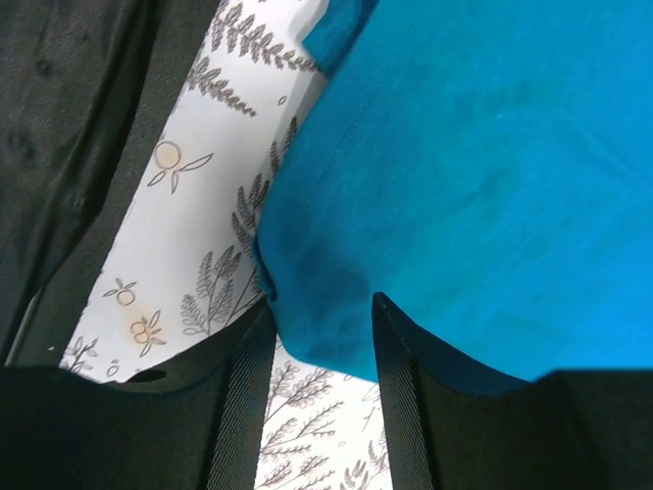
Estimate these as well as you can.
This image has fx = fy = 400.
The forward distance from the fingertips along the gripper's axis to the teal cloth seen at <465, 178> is 35 mm.
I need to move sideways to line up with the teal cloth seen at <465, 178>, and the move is 53 mm to the right.
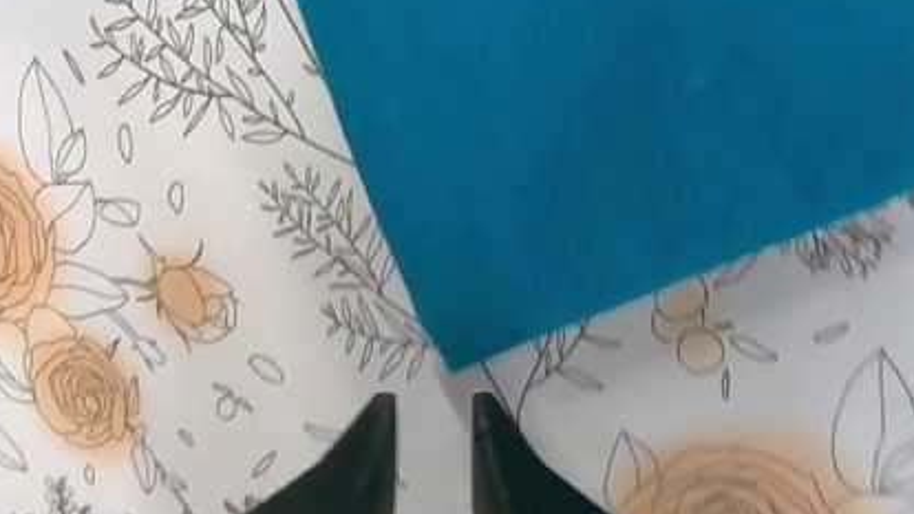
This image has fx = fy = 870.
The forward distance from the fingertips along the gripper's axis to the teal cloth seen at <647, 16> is 43 mm.
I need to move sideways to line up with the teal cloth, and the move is 34 mm to the right.
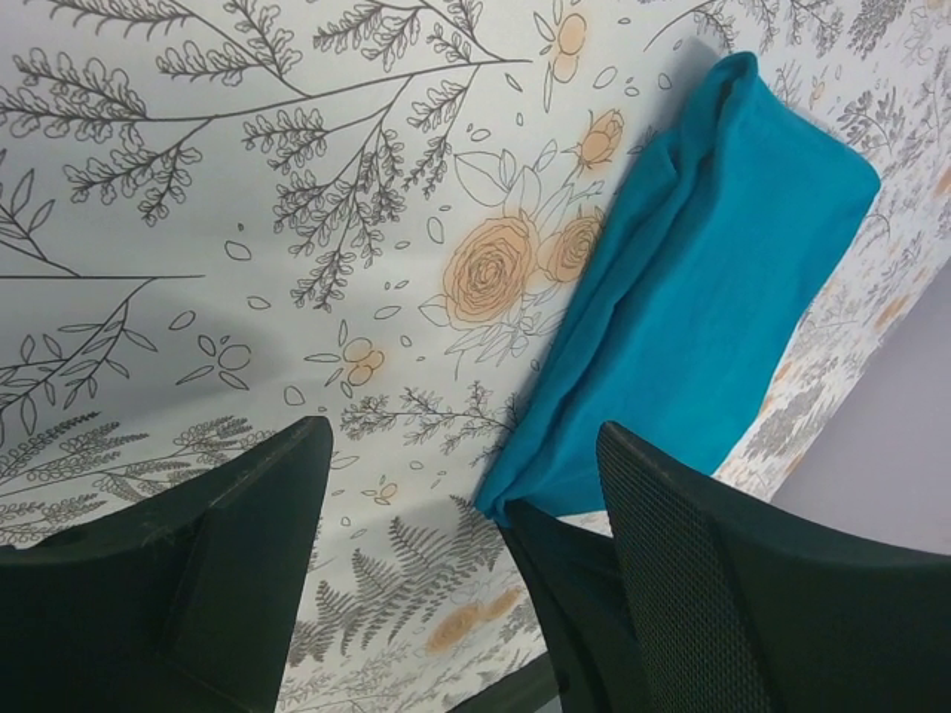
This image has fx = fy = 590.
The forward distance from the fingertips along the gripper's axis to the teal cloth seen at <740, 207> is 105 mm.
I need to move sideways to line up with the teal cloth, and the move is 106 mm to the right.
